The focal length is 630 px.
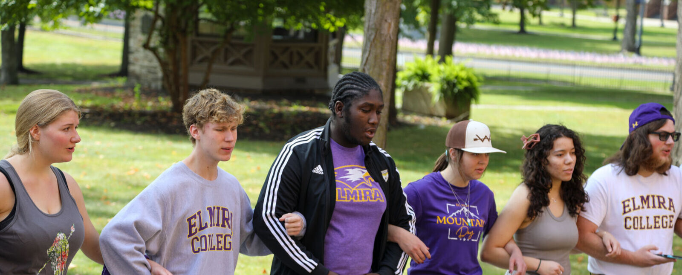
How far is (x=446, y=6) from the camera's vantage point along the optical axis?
72.7 ft

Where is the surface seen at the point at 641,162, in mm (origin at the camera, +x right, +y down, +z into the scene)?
(1936, 162, 4055)

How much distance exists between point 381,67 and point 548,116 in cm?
1397

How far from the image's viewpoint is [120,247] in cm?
284

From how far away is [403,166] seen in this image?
36.0 ft

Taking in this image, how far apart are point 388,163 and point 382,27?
3267mm

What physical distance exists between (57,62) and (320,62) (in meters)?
17.9

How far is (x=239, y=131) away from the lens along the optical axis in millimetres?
14172

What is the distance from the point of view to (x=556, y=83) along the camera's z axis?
3231cm

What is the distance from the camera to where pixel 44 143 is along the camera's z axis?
112 inches

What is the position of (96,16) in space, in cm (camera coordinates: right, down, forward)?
(-511, -253, 1318)

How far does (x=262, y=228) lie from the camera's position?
10.5 feet

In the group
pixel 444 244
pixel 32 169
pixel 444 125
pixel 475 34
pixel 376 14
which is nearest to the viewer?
pixel 32 169

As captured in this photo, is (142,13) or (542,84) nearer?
(142,13)

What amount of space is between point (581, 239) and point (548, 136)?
0.72 m

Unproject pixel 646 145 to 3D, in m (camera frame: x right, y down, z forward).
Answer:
(1.95, 0.05, 4.03)

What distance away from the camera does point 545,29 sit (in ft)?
242

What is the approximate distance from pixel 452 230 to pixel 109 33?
4941 centimetres

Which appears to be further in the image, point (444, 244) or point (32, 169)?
point (444, 244)

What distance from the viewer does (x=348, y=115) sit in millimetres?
3312

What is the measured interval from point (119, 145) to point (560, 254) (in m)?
9.77

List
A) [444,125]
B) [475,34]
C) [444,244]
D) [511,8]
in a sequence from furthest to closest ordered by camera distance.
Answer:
[475,34] → [511,8] → [444,125] → [444,244]

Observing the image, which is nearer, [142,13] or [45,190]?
[45,190]
